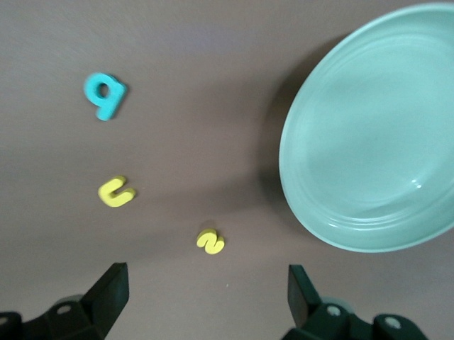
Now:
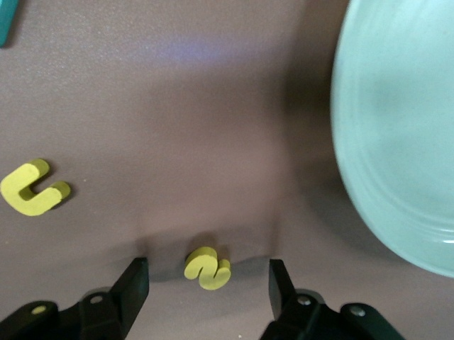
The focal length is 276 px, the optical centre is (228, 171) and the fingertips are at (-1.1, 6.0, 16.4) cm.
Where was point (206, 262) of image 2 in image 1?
[210, 237]
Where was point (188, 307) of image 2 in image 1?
[198, 265]
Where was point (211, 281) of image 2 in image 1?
[212, 249]
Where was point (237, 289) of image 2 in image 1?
[227, 254]
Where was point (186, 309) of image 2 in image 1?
[196, 266]
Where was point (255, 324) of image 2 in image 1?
[237, 278]
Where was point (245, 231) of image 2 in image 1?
[233, 218]
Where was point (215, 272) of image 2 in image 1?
[214, 243]
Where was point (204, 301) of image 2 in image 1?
[207, 261]
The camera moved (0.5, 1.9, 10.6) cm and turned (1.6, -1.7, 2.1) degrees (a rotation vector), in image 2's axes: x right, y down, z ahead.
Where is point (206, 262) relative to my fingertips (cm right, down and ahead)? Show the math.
In image 1: (210, 237)
Lens distortion: small, but there's too little parallax to triangulate reliably
Depth ~ 14.9 cm
Right of the camera = (x - centre x) * depth / focal length = (206 - 228) * 14.9 / 276 = -1.2 cm
Down from the camera = (y - centre y) * depth / focal length = (262 - 171) * 14.9 / 276 = 4.9 cm
From the fingertips = (right, down, depth) - fingertips = (-1.2, 4.9, 14.9) - (-1.1, 6.0, 16.4) = (-0.1, -1.1, -1.5) cm
Is that point where the fingertips would close? maybe
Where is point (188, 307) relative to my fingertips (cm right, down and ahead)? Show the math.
In image 1: (198, 265)
Lens distortion: small
With the camera's turn undone = (198, 265) rotated by (-1.6, 1.7, -2.1) degrees = (210, 274)
Disparity in y = 274 - 307 = -33 px
Pixels from centre = 274 - 171 = 103 px
Depth = (focal length * move down - pixels from centre * move ahead) / disparity = (276 * 1.9 - 103 * 10.6) / (-33) = (524.4 - 1091.8) / (-33) = -567.4 / (-33) = 17.2 cm
Right of the camera = (x - centre x) * depth / focal length = (188 - 228) * 17.2 / 276 = -2.5 cm
Down from the camera = (y - centre y) * depth / focal length = (307 - 171) * 17.2 / 276 = 8.5 cm
From the fingertips = (right, down, depth) - fingertips = (-2.5, 8.5, 17.2) - (-1.1, 6.0, 16.4) = (-1.4, 2.5, 0.8) cm
Is that point where the fingertips would close? no
